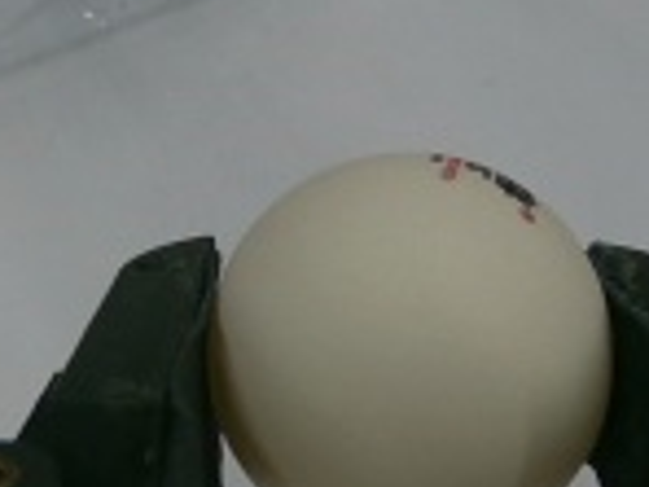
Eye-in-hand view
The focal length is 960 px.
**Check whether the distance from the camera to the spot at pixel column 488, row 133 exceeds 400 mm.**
no

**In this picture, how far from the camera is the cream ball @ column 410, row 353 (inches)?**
3

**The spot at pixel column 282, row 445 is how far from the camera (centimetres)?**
8

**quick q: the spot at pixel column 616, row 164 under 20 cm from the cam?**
no

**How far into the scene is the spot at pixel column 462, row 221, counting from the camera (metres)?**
0.08

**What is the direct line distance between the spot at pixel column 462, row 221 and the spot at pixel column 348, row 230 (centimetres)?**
1

